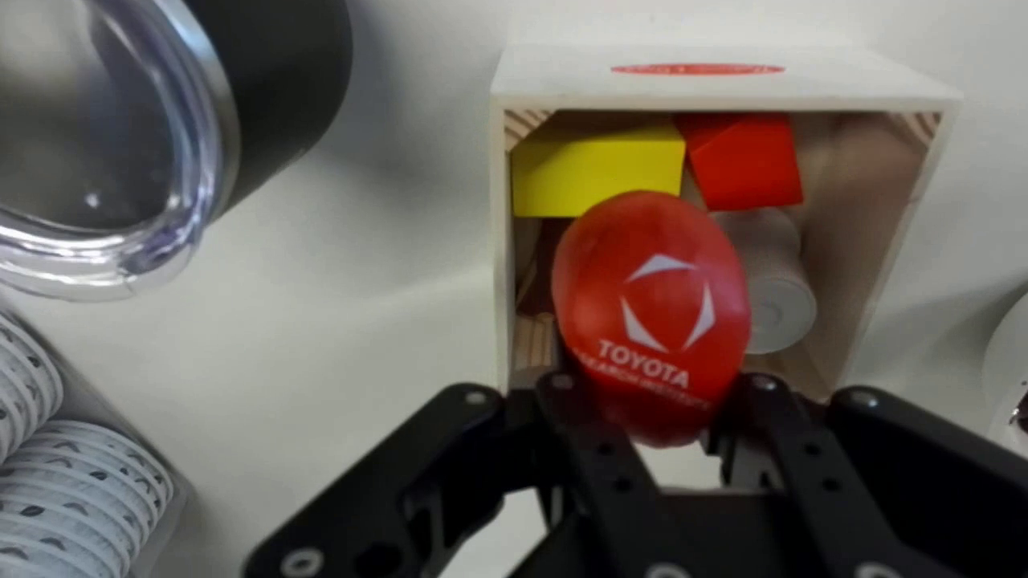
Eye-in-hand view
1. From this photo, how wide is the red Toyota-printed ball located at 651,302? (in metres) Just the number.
0.042
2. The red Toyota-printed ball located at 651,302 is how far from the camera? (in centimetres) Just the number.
12.6
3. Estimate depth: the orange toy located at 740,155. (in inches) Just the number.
7.3
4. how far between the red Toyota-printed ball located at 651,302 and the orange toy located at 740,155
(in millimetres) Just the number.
86
